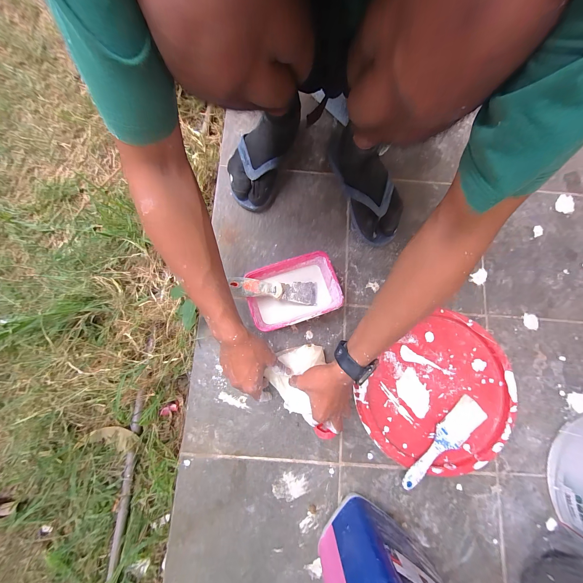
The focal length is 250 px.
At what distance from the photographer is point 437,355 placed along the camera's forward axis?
48.8 cm

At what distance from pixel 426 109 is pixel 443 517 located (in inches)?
24.80

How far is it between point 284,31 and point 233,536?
701mm

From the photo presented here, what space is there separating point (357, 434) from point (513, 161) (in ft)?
1.539

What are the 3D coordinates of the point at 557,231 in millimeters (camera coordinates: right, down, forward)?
(597, -135, 553)

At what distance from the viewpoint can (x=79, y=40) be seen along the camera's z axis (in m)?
0.186

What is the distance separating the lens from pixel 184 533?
426 mm

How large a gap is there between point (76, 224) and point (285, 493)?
0.737 meters

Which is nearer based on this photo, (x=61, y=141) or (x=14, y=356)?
(x=14, y=356)

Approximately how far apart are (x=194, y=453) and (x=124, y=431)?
16.8 cm

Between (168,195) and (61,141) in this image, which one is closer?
(168,195)

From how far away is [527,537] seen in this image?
0.442m

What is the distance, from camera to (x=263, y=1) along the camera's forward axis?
188mm

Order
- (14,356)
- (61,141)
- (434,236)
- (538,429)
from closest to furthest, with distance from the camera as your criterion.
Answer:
(434,236) < (538,429) < (14,356) < (61,141)

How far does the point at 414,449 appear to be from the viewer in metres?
0.454

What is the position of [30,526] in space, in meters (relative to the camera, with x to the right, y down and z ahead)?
(-0.515, 0.464, 0.486)

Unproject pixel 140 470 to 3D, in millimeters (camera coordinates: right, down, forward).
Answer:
(-307, 365, 502)

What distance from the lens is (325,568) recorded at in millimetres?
362

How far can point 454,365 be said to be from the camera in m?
0.485

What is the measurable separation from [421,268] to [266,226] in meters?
0.351

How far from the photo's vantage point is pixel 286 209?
55.2 cm

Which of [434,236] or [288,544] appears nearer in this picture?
[434,236]

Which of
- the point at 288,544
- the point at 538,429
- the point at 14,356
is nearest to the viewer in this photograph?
the point at 288,544
